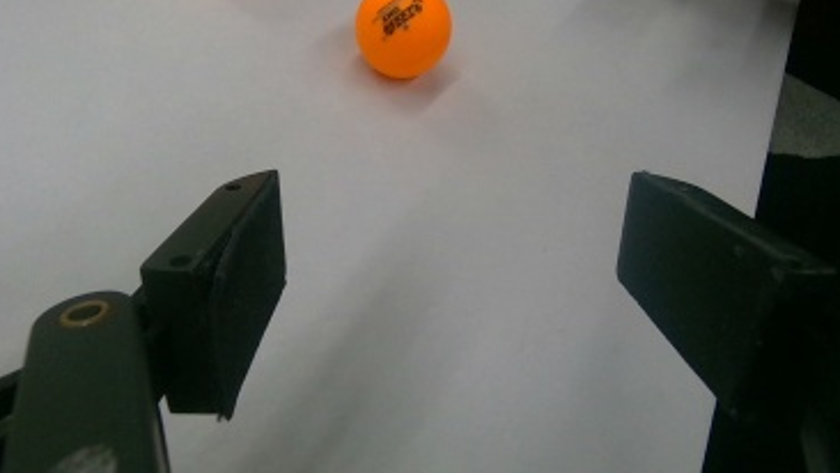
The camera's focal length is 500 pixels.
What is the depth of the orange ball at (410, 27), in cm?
19.7
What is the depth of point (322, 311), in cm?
15.5
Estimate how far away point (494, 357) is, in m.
0.16
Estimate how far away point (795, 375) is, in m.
0.07
